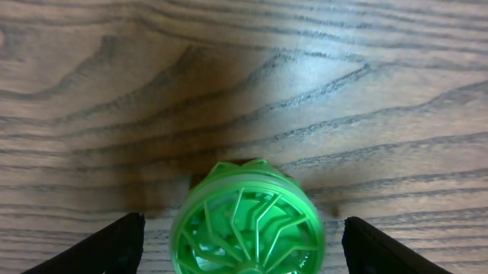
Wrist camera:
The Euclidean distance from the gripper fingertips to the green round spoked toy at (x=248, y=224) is 18 mm.
